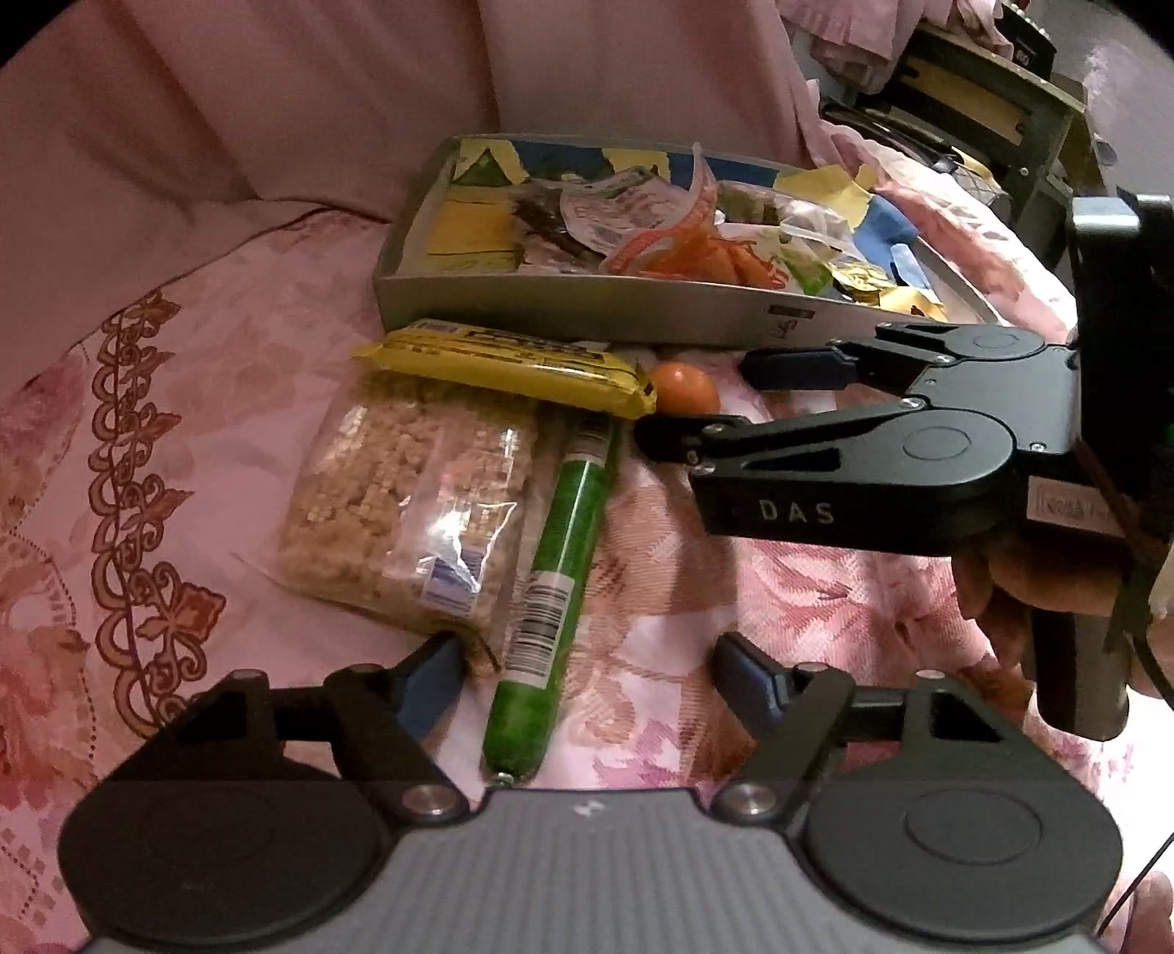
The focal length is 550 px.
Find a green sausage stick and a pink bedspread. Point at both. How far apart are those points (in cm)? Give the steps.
Green sausage stick: at (567, 559), depth: about 16.6 cm
Pink bedspread: at (147, 442), depth: about 16.8 cm
Offset in the image plane: about 18.1 cm
Depth offset = 16.8 - 16.6 = 0.2 cm
Total distance = sqrt(offset in the image plane^2 + depth offset^2) = sqrt(18.1^2 + 0.2^2) = 18.1 cm
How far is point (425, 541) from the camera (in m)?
0.154
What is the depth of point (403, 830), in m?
0.054
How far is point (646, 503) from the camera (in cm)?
19.3
